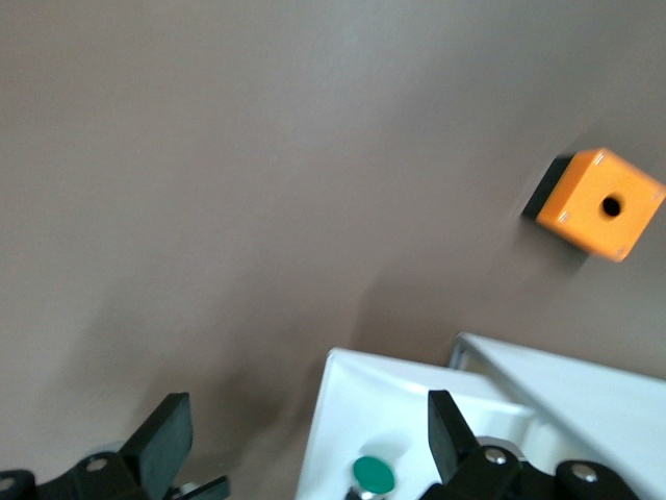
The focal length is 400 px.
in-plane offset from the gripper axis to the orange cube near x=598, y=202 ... 9.8 in right, 3.2 in up.
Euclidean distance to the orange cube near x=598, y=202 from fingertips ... 12.9 in.
